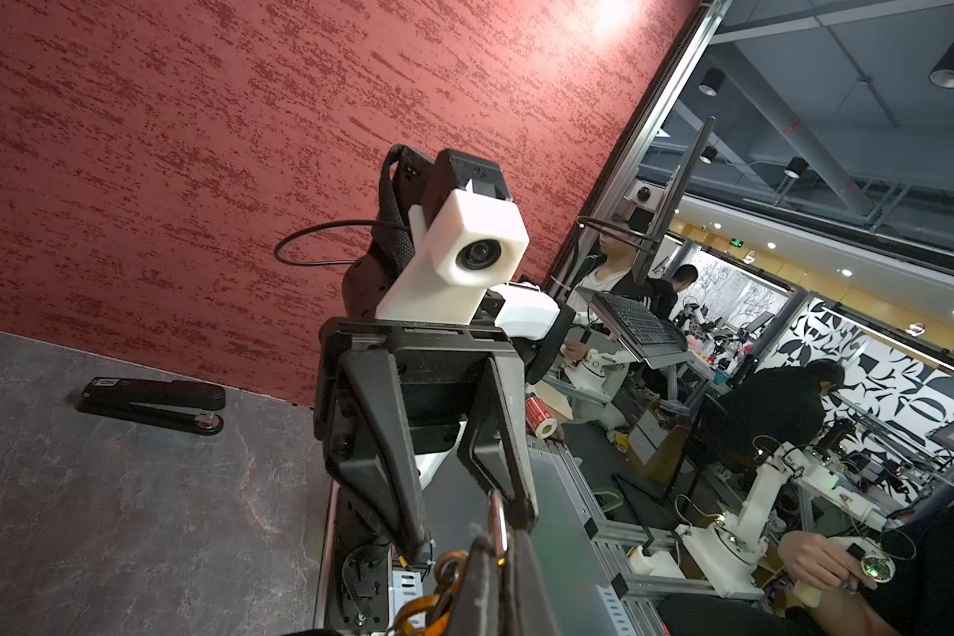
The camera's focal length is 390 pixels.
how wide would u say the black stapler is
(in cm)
5.5 cm.

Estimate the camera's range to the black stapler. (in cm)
49.4 cm.

